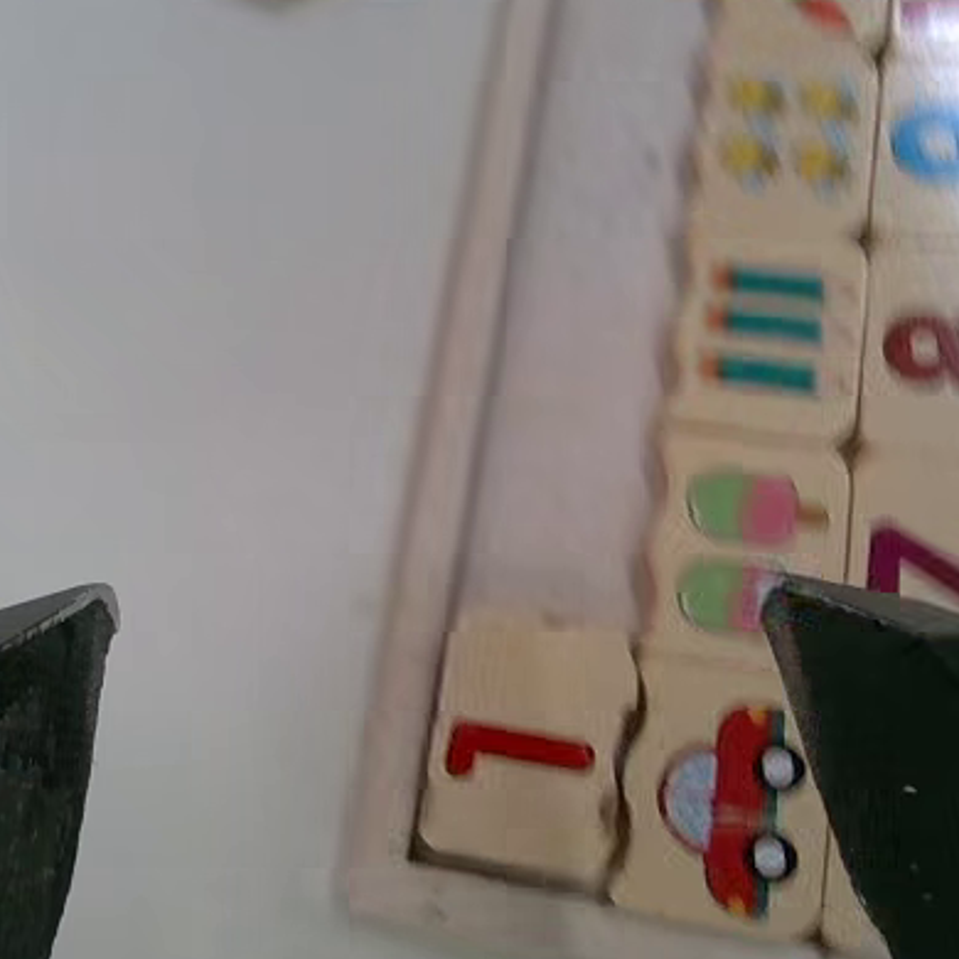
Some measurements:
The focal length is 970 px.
63 mm of clearance, enough for the tile located at column 537, row 697? (yes/no)
Answer:
Yes.
Please determine how far apart the tile located at column 537, row 697 and the red car located at column 724, row 790 are. Reply in plain English.
Answer:
Close to 28 mm.
what depth is the tile located at column 537, row 697 at
Reply in plain English.
Answer:
141 mm from the camera.
